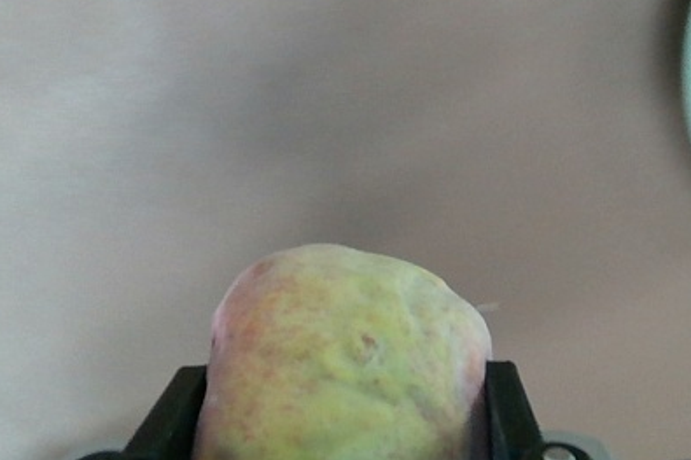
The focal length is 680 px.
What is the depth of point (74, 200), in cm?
35.9
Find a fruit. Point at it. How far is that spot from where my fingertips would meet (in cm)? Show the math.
Where the fingertips would meet: at (346, 390), depth ~ 16.4 cm
Fruit: at (342, 429), depth ~ 12.0 cm
Ahead = object depth - fingertip depth = 12.0 - 16.4 = -4.4 cm
Right of the fingertips ~ 0.2 cm
Down from the fingertips ~ -0.9 cm
Distance = sqrt(ahead**2 + right**2 + down**2) = sqrt((-4.4)**2 + 0.2**2 + (-0.9)**2) = 4.5 cm
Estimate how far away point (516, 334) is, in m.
0.356
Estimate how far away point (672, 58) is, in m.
0.282
